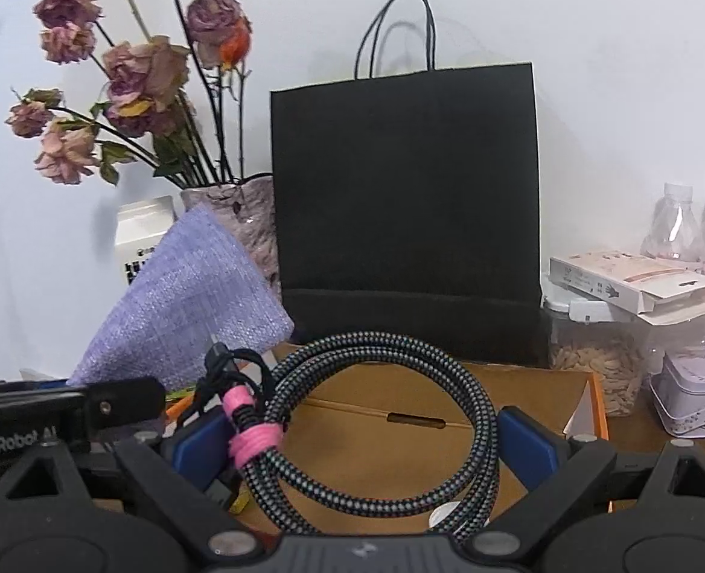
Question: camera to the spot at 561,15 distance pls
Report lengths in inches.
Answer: I'd say 14.7 inches.

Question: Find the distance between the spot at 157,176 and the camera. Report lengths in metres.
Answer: 0.450 metres.

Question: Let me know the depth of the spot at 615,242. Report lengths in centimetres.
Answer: 42.7 centimetres or so.

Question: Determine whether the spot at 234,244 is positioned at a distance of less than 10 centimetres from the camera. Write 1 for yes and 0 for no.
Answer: 0

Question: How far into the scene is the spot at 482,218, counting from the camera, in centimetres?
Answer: Close to 36.0 centimetres.

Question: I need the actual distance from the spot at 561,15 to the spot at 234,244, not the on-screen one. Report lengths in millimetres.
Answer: About 410 millimetres.

